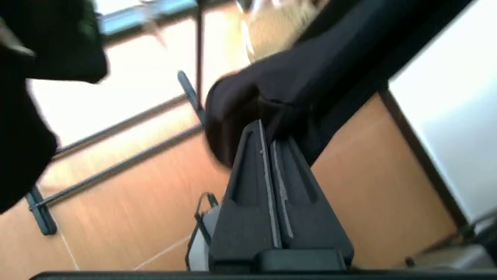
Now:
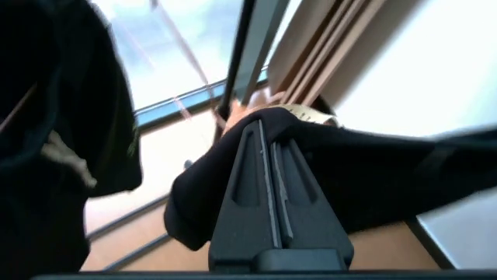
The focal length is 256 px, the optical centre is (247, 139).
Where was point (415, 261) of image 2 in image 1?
[412, 185]
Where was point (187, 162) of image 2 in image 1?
[180, 74]
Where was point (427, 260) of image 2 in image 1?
[424, 184]
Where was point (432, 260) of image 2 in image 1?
[429, 184]
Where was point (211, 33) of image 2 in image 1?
out of view
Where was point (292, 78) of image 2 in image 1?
out of view
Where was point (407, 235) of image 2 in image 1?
[409, 160]
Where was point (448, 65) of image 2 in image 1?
out of view
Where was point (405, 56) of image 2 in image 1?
out of view
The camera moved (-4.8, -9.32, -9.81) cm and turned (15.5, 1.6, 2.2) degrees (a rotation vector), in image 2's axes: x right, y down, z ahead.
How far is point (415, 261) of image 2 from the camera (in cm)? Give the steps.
Same point in image 1: (412, 185)
Lens distortion: small
With the camera's turn undone = (412, 185) rotated by (-15.5, -1.6, -2.2) degrees = (419, 253)
Parallax in y = 253 − 261 = -8 px, too small to triangulate
Estimated depth ≈ 136.6 cm
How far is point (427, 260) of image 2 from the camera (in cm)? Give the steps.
Same point in image 1: (424, 184)
Lens distortion: small
With the camera's turn undone = (424, 184) rotated by (-15.5, -1.6, -2.2) degrees = (431, 252)
Parallax in y = 252 − 260 = -8 px, too small to triangulate
Estimated depth ≈ 137.9 cm
